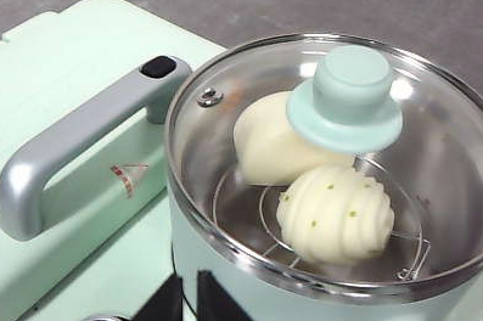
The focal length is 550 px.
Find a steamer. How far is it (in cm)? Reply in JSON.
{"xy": [276, 308], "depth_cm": 22.4}
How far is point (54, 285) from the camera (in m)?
0.293
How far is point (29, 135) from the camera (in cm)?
33.0
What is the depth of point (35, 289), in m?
0.282
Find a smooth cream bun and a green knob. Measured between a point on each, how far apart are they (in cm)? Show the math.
Smooth cream bun: at (271, 142), depth ≈ 28.4 cm
Green knob: at (344, 96), depth ≈ 22.0 cm
Gap across the image ≈ 2.5 cm
Depth gap = 28.4 - 22.0 = 6.4 cm
Straight-line distance = √(gap across the image² + depth gap²) = √(2.5² + 6.4²) = 6.9 cm
